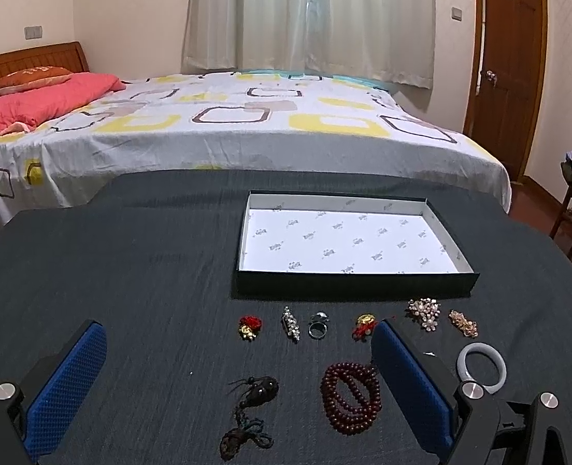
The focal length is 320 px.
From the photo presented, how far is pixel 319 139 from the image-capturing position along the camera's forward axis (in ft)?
2.354

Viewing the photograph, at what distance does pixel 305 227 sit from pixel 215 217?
0.477 ft

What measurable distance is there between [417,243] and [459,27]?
7.057 ft

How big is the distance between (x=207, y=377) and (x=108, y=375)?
0.327ft

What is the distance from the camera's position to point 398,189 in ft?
2.215

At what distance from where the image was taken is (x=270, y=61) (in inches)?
70.80

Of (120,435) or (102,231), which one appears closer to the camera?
(120,435)

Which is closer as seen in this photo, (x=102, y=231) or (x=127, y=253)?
(x=127, y=253)

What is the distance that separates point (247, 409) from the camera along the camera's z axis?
0.815ft

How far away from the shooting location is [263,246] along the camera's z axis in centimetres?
44.9

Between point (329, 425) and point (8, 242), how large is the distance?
0.566 meters

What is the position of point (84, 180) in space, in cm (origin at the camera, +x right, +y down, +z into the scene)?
(-53.2, -14.3, 72.4)

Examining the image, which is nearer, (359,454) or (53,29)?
(359,454)

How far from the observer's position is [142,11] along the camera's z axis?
1.611 m

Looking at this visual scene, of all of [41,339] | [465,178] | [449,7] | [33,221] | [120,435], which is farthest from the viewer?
[449,7]

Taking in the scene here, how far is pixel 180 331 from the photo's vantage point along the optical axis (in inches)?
12.36

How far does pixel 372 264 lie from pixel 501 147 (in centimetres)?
248.5

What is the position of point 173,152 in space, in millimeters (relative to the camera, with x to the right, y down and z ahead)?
(-267, -196, 721)

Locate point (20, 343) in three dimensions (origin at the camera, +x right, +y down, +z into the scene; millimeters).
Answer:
(-296, 129, 254)

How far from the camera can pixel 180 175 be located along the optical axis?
675 millimetres

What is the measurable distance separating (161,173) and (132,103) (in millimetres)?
633

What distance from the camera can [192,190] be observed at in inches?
24.17

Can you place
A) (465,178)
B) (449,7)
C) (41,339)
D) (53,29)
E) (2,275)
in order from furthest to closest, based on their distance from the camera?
(449,7) → (53,29) → (465,178) → (2,275) → (41,339)
